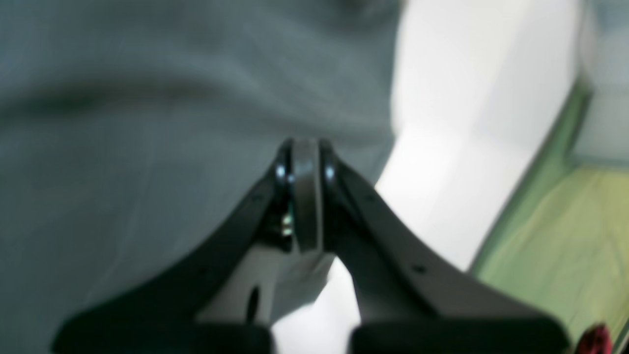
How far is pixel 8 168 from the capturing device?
0.11 m

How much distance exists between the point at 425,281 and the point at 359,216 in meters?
0.03

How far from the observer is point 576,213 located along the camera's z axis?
377mm

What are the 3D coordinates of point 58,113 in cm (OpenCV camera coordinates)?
(-12.2, -3.0, 12.6)

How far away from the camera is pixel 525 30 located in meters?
0.28

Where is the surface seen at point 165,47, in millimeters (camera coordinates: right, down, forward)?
(-79, -68, 141)

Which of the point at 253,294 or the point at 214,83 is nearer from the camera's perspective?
the point at 253,294

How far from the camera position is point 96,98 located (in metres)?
0.13

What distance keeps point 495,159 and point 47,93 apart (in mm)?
350

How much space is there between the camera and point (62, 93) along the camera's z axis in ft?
0.41

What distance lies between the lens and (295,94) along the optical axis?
0.18 m

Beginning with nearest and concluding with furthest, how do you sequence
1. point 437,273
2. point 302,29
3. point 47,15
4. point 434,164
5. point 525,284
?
point 437,273, point 47,15, point 302,29, point 434,164, point 525,284

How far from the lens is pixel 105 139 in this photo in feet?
0.45

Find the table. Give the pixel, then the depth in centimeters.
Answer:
(467,123), 25.5 centimeters

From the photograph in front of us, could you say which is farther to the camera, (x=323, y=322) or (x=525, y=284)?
(x=525, y=284)

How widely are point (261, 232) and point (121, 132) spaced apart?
11.4 cm

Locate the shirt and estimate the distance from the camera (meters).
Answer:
(148,123), 0.143 meters

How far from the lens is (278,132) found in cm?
17.6

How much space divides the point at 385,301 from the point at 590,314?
2.115 ft
